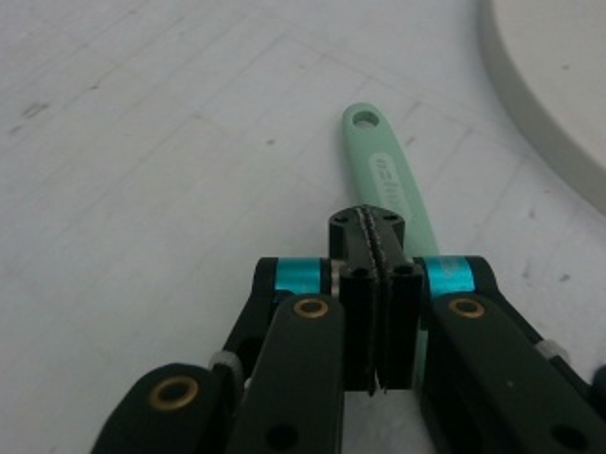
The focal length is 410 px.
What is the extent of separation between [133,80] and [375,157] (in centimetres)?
9.2

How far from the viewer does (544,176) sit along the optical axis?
124mm

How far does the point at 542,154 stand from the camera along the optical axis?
12.5cm

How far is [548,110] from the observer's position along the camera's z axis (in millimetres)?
120

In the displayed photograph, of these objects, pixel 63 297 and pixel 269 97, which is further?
pixel 269 97

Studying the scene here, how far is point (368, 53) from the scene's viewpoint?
0.151 metres

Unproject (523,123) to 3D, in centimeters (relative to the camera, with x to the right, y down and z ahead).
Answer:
(7.1, -3.3, 12.9)

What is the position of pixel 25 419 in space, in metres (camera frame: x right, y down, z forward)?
(-0.065, 0.045, 0.100)

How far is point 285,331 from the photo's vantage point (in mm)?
64

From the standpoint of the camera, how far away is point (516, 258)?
112 mm

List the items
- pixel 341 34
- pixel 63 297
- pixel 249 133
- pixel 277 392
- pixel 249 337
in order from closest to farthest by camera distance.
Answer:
pixel 277 392 → pixel 249 337 → pixel 63 297 → pixel 249 133 → pixel 341 34

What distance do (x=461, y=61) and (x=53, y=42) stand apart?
15.4cm

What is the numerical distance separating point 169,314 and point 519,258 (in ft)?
0.317

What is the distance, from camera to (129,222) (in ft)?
0.403

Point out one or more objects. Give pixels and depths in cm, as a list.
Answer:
- mint-green flat handle (387, 174): 12.2 cm

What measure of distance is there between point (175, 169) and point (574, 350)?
0.123 m

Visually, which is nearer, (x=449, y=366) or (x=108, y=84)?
(x=449, y=366)

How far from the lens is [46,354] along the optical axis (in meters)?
0.106
